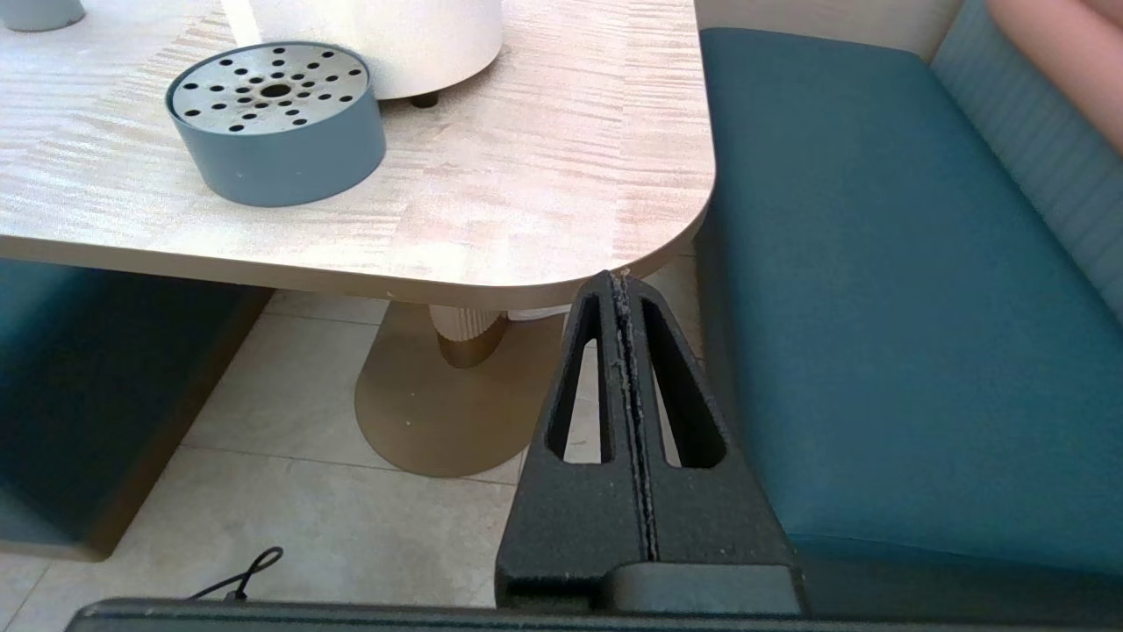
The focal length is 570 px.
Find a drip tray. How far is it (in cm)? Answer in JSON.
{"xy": [280, 122], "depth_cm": 33.0}
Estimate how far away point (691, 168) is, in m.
0.402
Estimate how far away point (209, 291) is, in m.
1.039
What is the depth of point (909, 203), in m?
0.897
